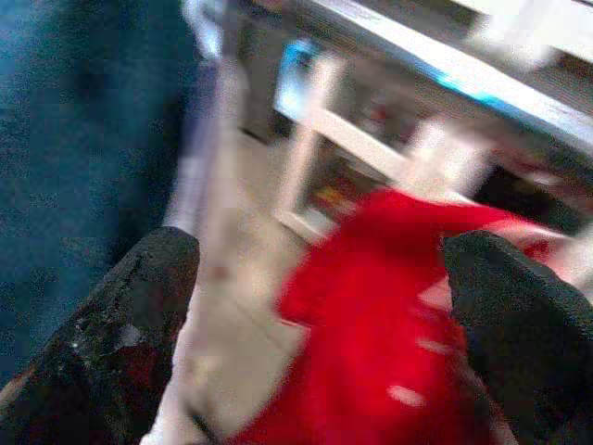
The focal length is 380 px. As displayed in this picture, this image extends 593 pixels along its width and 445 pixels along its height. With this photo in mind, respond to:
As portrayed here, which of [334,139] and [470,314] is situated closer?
[470,314]

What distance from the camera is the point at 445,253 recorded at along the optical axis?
0.349 feet

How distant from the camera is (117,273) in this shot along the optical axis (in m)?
0.073

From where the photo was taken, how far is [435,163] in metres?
0.821

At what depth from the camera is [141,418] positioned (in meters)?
0.067

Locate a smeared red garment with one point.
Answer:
(389, 306)

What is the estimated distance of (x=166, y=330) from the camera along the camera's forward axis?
73 millimetres

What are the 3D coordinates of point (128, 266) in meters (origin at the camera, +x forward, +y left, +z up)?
(0.076, 0.034, -0.010)

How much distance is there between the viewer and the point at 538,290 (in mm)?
71

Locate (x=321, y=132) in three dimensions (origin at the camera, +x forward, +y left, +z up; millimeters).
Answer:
(1011, -68, 233)

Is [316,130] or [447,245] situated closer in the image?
[447,245]

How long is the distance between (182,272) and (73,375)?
0.034 metres

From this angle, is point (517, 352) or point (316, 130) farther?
point (316, 130)

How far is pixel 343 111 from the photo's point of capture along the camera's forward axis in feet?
3.278

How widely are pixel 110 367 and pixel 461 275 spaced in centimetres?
8.1

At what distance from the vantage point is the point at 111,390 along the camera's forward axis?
0.061 m

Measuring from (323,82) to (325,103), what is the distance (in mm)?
62

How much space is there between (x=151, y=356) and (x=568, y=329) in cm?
7.4
